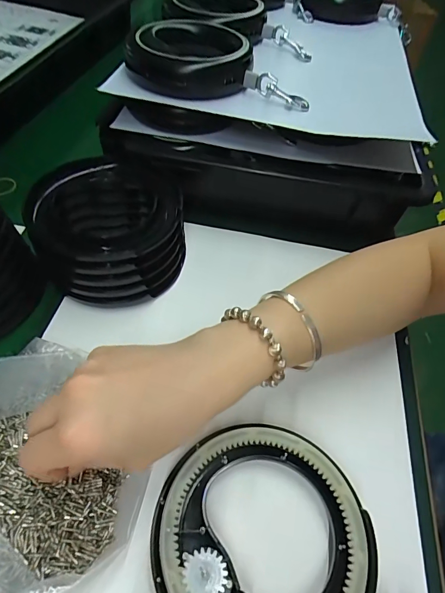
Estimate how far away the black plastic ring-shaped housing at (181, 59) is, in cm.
38.7
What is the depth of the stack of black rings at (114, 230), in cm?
34.8
